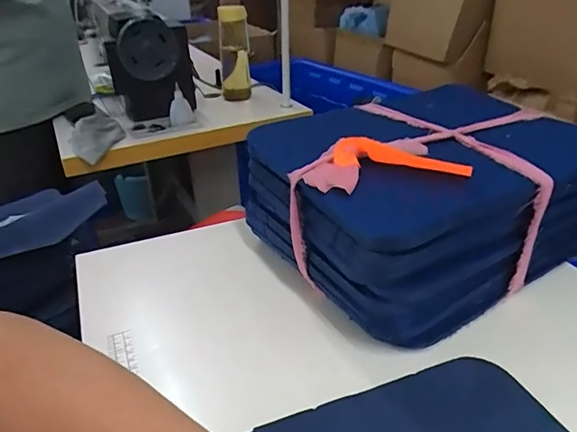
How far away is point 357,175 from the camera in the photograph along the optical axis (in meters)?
0.43

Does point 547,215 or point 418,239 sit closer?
point 418,239

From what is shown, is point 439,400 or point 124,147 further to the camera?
point 124,147

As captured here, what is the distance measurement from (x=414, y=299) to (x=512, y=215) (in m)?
0.12

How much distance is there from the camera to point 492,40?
7.382ft

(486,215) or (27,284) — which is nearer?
(486,215)

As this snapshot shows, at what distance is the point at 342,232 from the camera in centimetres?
41.5

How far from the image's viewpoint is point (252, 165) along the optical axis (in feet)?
1.79

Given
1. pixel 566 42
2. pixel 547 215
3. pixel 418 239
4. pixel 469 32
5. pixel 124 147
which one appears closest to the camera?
pixel 418 239

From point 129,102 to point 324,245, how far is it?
714mm

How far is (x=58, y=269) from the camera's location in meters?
0.60

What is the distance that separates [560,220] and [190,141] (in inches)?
26.26

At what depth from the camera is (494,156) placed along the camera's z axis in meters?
0.46

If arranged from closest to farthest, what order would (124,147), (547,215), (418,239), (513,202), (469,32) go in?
(418,239) < (513,202) < (547,215) < (124,147) < (469,32)

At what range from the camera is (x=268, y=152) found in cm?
52.5

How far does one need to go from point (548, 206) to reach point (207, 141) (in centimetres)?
65.7

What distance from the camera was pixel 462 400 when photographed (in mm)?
388

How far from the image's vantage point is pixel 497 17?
7.277 ft

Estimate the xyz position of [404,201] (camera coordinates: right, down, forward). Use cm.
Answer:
(10.0, -1.2, 40.8)

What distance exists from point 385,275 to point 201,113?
74.3cm

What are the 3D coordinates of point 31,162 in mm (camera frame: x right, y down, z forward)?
(-608, -127, 1103)

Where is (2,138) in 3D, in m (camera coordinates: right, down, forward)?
(-0.588, -0.159, 0.957)

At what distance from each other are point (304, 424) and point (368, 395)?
0.193ft
